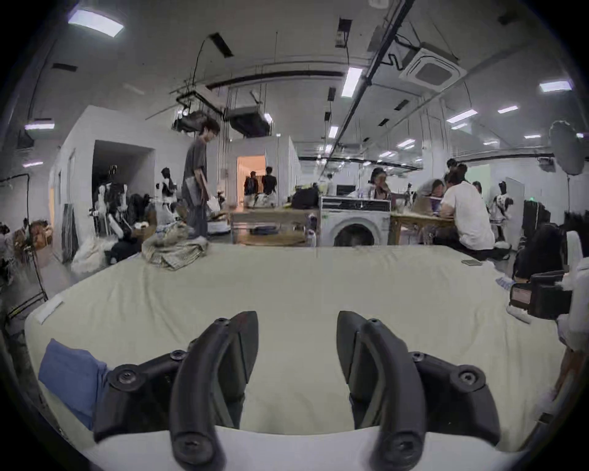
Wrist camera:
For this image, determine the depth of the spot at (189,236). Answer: 871 millimetres
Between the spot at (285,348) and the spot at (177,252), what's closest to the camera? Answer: The spot at (285,348)
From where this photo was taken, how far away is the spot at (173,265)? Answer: 588 millimetres
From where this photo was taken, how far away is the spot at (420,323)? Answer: 315 millimetres
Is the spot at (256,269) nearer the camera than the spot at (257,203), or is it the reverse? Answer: The spot at (256,269)
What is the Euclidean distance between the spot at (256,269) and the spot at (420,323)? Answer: 570 millimetres
